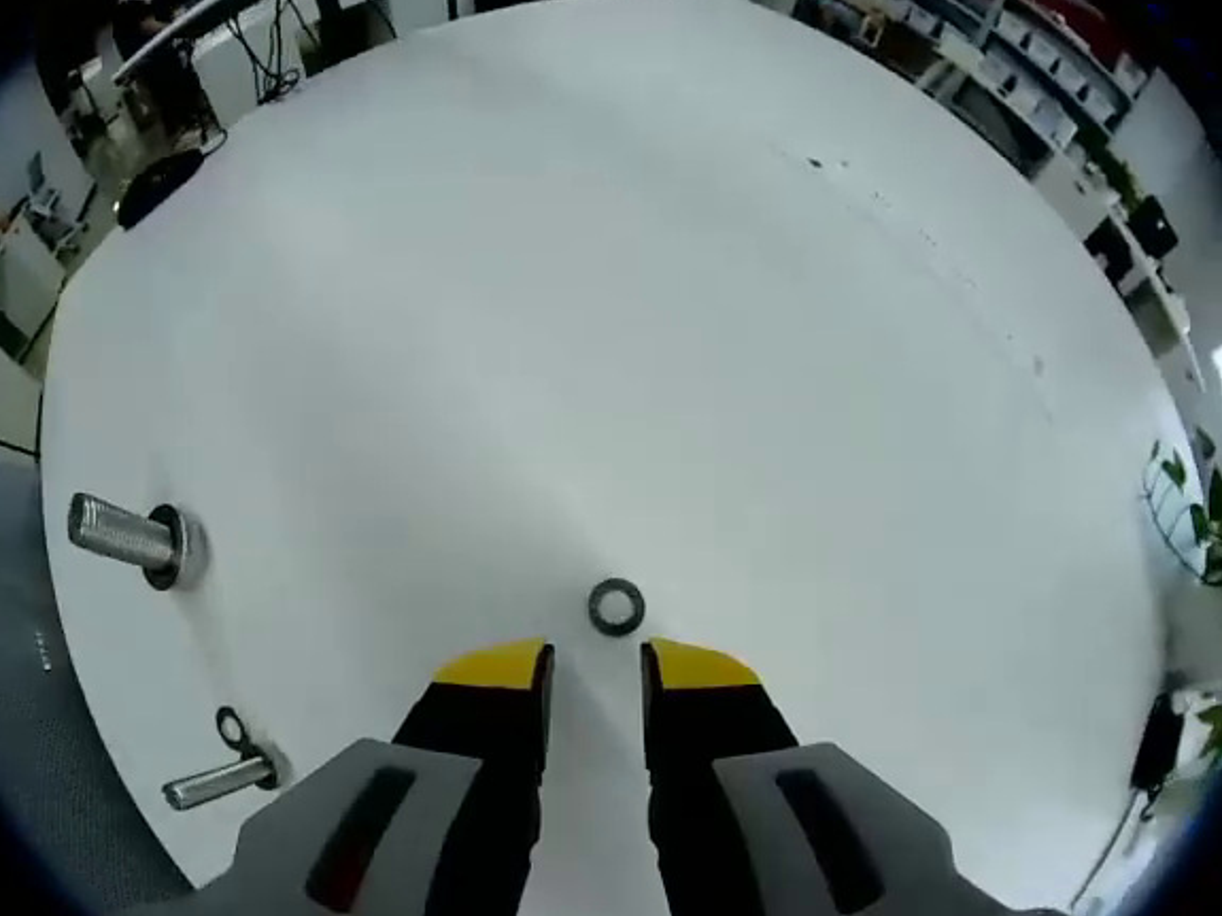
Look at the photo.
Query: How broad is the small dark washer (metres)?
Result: 0.019 metres
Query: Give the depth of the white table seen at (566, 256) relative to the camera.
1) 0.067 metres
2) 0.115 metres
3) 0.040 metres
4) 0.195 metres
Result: 4
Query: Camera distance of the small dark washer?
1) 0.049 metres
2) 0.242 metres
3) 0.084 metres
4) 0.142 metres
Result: 4
